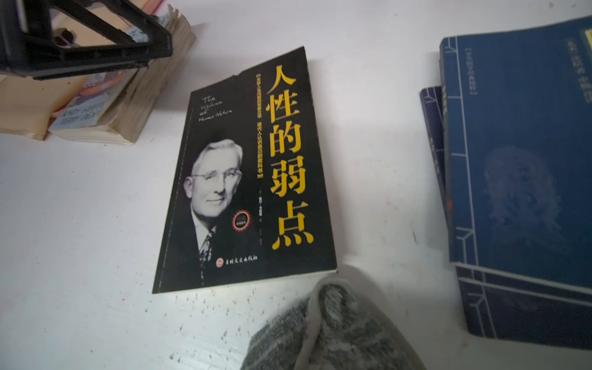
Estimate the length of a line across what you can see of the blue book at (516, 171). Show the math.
Physical size ≈ 16.7 cm
Edges: (516, 31), (516, 339)
Apparent size = 339 − 31 = 308 px
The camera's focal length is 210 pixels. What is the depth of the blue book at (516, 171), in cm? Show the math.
Depth = focal length × physical size / apparent size = 210 × 16.7 / 308 = 11.4 cm
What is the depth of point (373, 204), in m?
0.139
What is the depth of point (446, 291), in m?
0.111
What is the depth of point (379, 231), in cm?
13.2
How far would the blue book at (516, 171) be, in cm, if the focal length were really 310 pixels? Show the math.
Depth = focal length × physical size / apparent size = 310 × 16.7 / 308 = 16.8 cm
